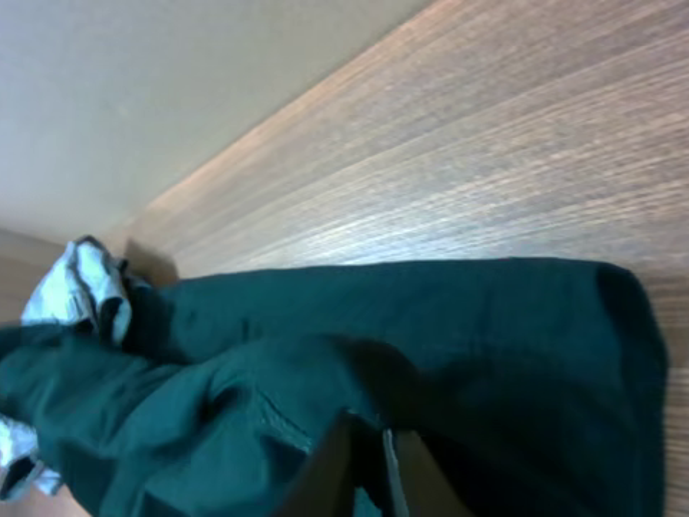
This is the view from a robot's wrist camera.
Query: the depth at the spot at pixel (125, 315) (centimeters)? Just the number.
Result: 45.7
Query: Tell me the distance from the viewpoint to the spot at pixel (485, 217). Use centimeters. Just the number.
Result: 22.5
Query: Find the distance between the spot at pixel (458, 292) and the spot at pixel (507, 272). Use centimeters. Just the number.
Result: 2.6
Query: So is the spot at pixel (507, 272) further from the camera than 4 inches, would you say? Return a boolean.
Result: true
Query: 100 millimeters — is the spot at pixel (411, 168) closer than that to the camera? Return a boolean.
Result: false
